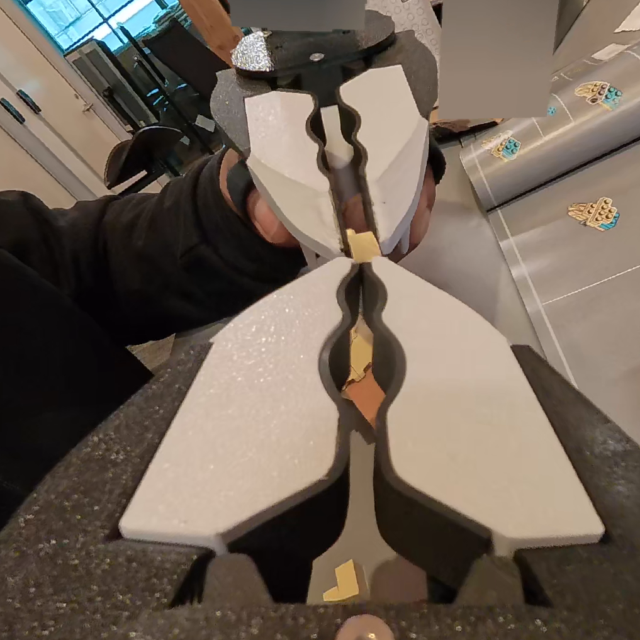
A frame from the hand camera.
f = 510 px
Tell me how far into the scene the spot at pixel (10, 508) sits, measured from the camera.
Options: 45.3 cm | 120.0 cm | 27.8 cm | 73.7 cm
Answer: 27.8 cm
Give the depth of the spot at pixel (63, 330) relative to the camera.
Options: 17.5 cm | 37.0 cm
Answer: 37.0 cm
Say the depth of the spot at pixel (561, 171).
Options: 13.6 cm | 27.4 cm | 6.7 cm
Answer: 27.4 cm
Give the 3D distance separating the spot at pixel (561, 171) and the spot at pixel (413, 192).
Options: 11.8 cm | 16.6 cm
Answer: 16.6 cm
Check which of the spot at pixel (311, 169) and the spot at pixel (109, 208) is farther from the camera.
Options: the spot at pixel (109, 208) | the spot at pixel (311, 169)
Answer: the spot at pixel (109, 208)
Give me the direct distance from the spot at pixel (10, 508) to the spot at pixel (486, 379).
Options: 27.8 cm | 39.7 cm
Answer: 27.8 cm
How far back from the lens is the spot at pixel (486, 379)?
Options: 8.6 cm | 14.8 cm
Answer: 8.6 cm
